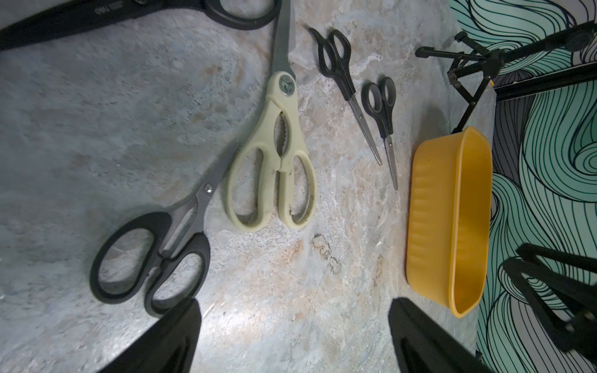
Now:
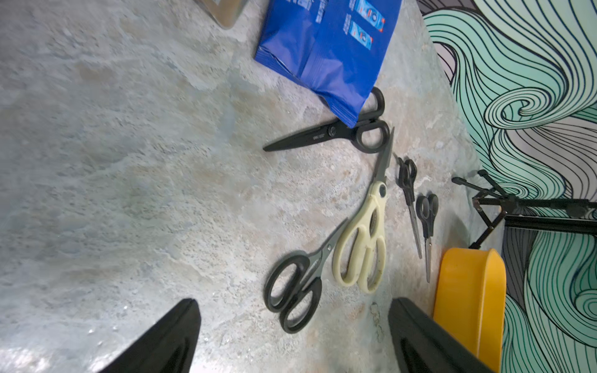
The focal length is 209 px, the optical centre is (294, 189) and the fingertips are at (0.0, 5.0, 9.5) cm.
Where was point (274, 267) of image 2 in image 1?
[99, 244]
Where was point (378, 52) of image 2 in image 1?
out of view
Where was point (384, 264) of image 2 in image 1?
[317, 186]
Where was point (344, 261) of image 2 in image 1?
[249, 199]
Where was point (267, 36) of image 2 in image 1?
out of view
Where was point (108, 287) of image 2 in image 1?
out of view
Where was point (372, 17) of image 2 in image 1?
out of view
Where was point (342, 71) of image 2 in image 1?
out of view
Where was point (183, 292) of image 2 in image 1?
out of view
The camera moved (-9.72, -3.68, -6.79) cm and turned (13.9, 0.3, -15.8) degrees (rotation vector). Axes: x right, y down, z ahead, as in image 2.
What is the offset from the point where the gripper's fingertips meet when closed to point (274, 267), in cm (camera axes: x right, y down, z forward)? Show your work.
Same point in image 1: (99, 244)
Lens distortion: small
With the camera's turn undone = (99, 244) rotated by (-13.9, -0.3, 15.8) degrees = (69, 240)
Disparity in x = 69 - 274 = -205 px
Pixels from centre = 69 - 294 = -225 px
Depth = (focal length * move right - pixels from centre * move ahead) / disparity = (209 * (-9.72) - (-225) * (-6.79)) / (-205) = (-2031.48 - 1527.75) / (-205) = -3559.23 / (-205) = 17.4 cm
Right of the camera ~ -1.7 cm
Down from the camera ~ 6.0 cm
Offset = (right, down, depth) - fingertips = (-1.7, 6.0, 17.4) - (0.0, 5.0, 9.5) = (-1.7, 1.0, 7.9) cm
Would closing now pinch that exact spot? no
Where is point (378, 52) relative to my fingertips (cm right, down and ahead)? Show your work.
Same point in image 1: out of view, so can't triangulate
Estimated depth ~ 19.3 cm
Right of the camera ~ 7.8 cm
Down from the camera ~ -11.9 cm
Offset = (right, down, depth) - fingertips = (7.8, -11.9, 19.3) - (0.0, 5.0, 9.5) = (7.8, -16.9, 9.8) cm
Would closing now pinch that exact spot? no
